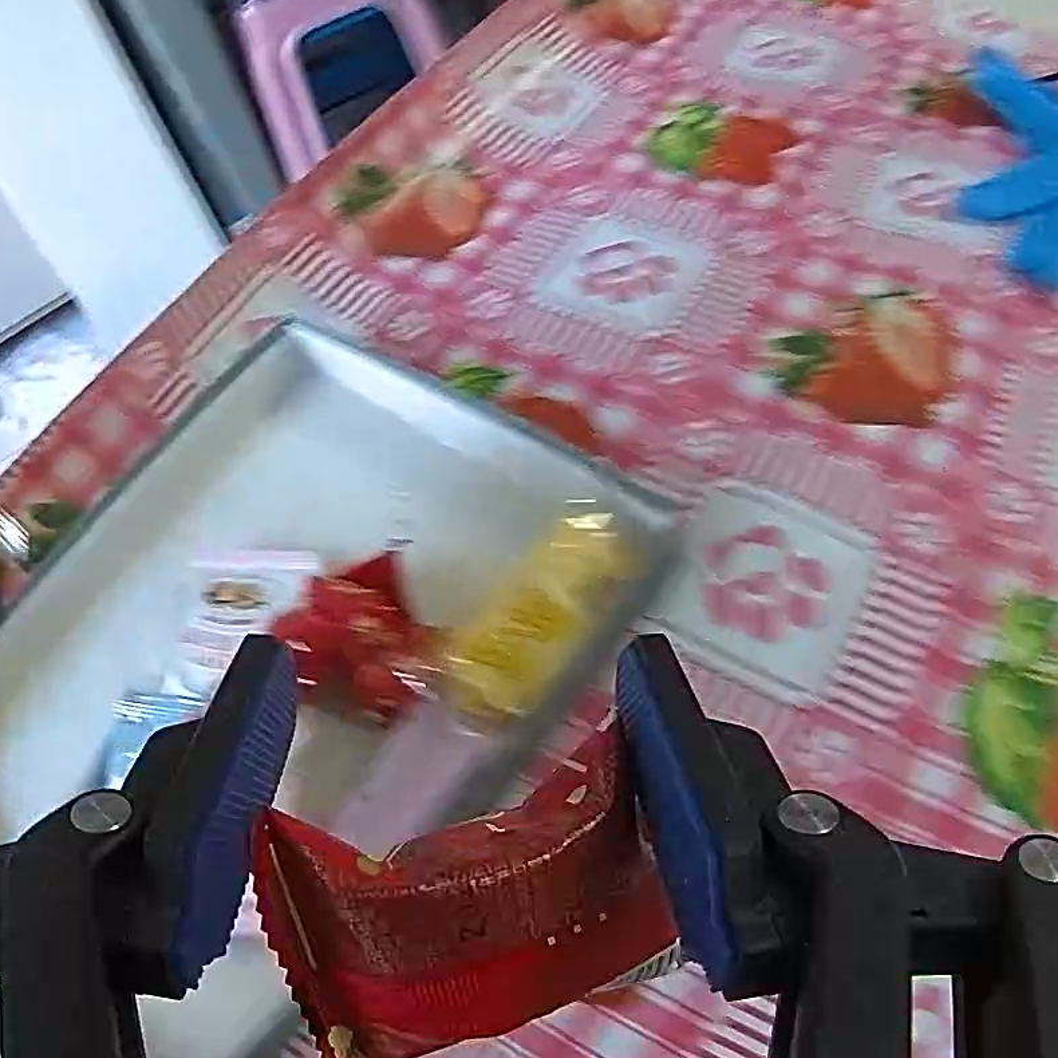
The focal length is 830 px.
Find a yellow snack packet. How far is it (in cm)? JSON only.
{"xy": [539, 616], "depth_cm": 25.6}
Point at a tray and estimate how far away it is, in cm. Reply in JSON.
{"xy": [323, 447], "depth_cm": 35.8}
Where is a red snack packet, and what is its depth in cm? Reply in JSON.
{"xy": [480, 924], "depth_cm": 9.9}
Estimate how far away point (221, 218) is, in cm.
133.0
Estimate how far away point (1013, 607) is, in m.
0.237
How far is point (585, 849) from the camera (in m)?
0.101
